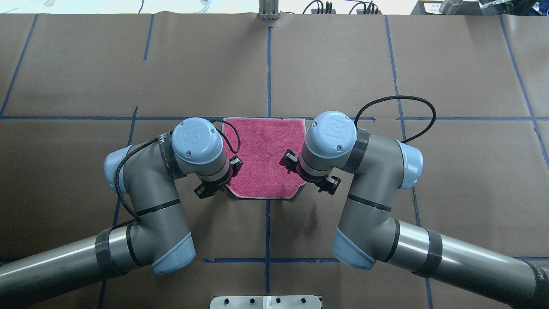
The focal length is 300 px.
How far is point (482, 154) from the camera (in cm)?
85.8
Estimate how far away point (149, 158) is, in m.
0.490
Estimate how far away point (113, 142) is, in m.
0.862
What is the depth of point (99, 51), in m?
0.978
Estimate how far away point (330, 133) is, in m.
0.470
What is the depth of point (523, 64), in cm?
97.7
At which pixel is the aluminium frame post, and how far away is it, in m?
(268, 9), 0.991 m
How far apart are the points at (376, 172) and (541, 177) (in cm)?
68.1
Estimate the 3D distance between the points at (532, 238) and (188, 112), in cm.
100.5
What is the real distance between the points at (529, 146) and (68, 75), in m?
1.404
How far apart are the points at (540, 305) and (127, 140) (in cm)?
95.9
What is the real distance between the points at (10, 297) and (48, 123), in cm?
60.5
